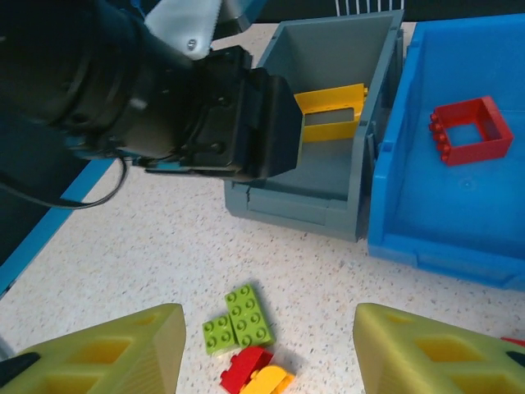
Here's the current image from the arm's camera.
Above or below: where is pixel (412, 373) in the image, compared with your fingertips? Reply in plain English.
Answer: In the image, pixel (412, 373) is below the fingertips.
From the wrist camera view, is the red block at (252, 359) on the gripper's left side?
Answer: yes
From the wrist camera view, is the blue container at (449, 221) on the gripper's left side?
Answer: no
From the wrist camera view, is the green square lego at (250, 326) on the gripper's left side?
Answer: yes
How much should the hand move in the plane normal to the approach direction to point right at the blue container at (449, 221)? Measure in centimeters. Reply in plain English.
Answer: To line the gripper up with the blue container at (449, 221) in its own frame, it should move 18.8 centimeters right and 9.2 centimeters down.
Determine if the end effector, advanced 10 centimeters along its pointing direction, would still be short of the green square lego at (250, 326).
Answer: yes
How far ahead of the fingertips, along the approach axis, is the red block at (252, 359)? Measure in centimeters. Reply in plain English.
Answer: Projected onto the approach axis, the distance from the fingertips to the red block at (252, 359) comes to 13.0 centimeters.
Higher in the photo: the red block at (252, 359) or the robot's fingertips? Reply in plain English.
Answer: The robot's fingertips are higher in the photo.
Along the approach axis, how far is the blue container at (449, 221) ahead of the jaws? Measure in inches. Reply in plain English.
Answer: The forward offset of the blue container at (449, 221) from the gripper's fingertips along the approach axis is 8.5 inches.
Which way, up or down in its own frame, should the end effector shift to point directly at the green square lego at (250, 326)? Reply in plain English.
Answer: For pointing at the green square lego at (250, 326), the required vertical shift in gripper coordinates is down.
